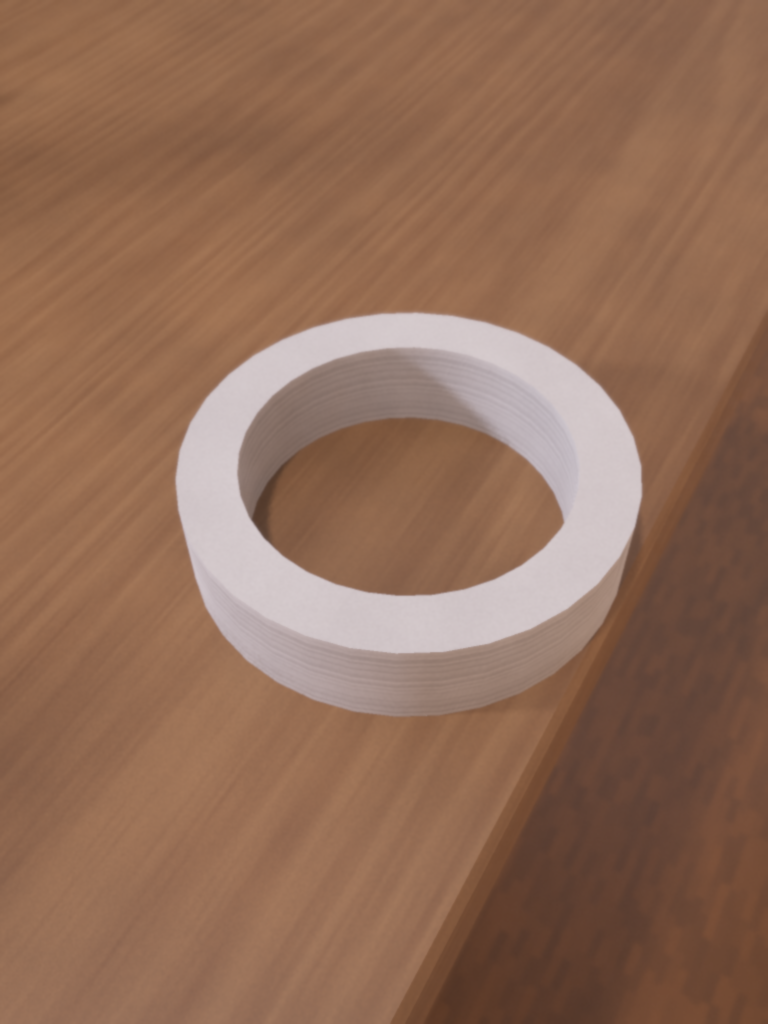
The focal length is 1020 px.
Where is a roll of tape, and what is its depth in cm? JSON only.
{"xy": [408, 633], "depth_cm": 19.6}
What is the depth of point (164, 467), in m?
0.259
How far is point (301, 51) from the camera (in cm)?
40.9
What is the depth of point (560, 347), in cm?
28.8
